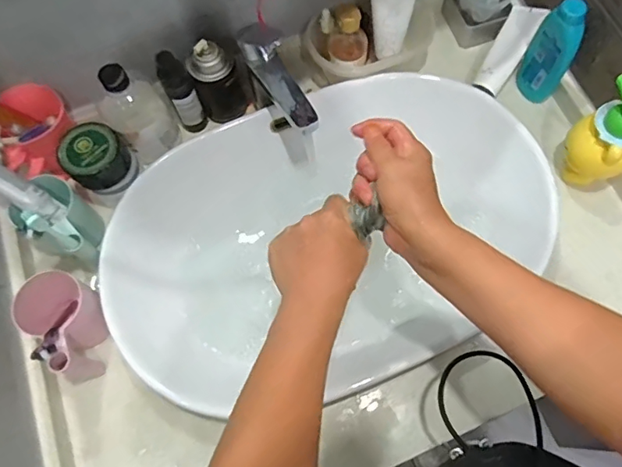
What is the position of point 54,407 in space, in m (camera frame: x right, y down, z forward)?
(-0.298, 0.202, 0.612)

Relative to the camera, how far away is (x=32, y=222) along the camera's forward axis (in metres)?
0.530

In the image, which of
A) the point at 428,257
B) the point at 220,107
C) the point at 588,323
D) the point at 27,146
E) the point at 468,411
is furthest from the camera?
the point at 220,107

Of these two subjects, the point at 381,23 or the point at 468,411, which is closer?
the point at 468,411

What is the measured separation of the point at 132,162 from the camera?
0.699m

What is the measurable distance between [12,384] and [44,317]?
0.272ft

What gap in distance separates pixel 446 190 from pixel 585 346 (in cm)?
38.5

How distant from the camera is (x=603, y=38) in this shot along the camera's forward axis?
2.087 ft

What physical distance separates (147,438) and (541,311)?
47.8 cm

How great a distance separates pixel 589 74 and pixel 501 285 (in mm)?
471

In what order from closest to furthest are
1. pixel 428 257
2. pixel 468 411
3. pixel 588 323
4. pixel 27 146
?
pixel 588 323, pixel 428 257, pixel 468 411, pixel 27 146

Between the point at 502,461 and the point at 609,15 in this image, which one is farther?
the point at 609,15

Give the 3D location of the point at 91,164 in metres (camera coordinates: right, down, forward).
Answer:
(-0.267, -0.085, 0.640)

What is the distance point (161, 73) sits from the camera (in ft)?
2.154

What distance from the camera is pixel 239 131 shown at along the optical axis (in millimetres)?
729

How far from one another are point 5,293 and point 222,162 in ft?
1.031

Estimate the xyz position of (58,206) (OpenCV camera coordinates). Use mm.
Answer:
(-307, -33, 641)

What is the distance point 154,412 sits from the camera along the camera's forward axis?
624mm

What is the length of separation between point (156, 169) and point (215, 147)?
8.5 centimetres

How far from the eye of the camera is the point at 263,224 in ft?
2.442

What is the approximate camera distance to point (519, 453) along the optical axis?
457 mm

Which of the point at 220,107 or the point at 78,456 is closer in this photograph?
the point at 78,456

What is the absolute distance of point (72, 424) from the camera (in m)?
0.621
